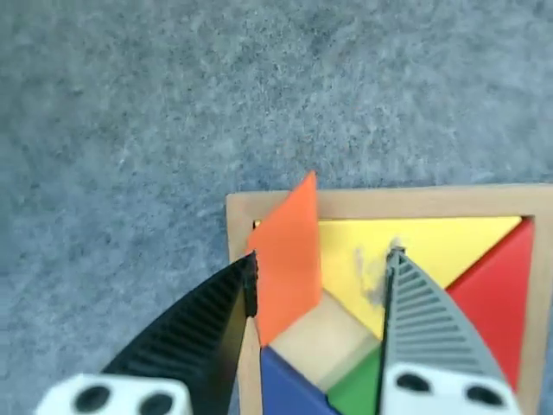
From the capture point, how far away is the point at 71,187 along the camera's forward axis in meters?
0.156

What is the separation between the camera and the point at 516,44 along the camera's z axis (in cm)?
14.0

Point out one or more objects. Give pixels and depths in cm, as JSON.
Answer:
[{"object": "big yellow triangle", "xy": [432, 247], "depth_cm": 14.5}, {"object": "square wooden tray", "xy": [414, 201], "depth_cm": 14.3}]

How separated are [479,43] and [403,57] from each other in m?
0.027

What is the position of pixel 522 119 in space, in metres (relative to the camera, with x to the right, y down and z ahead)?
(0.091, -0.032, 0.144)

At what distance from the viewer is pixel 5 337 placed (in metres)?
0.171

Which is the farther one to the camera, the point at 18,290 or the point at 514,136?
the point at 18,290

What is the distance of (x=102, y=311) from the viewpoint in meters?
0.166

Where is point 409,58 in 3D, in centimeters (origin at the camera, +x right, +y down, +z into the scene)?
(4.9, -5.4, 14.2)

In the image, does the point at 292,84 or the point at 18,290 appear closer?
the point at 292,84

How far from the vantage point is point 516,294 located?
148 millimetres

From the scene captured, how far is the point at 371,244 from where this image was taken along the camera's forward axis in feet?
0.480

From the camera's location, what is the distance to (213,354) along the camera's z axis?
9.0 cm

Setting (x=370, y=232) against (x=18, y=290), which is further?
(x=18, y=290)

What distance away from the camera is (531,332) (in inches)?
5.94

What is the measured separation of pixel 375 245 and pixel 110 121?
0.366 feet

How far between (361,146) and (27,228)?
0.455 ft
